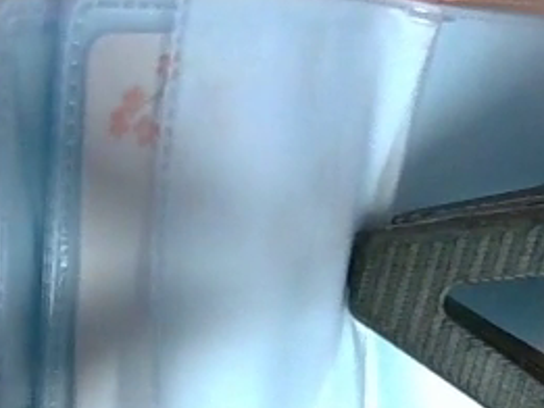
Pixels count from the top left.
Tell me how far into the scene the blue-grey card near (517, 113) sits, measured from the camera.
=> 14.8 cm
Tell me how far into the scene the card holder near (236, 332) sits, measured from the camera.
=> 11.3 cm
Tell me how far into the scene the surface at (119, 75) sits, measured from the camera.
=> 8.7 cm
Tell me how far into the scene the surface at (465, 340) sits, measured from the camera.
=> 13.1 cm
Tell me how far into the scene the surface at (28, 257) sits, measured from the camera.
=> 8.6 cm
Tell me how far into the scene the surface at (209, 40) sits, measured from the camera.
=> 9.4 cm
